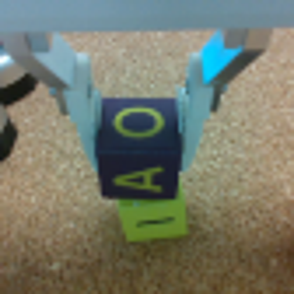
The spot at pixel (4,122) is 2.3 cm above the work surface.
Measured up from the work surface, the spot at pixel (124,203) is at 3.3 cm.
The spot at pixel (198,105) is 8.0 cm above the work surface.
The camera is 18.3 cm above the work surface.
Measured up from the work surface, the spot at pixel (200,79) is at 9.1 cm.
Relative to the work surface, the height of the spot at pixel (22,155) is 0.0 cm.
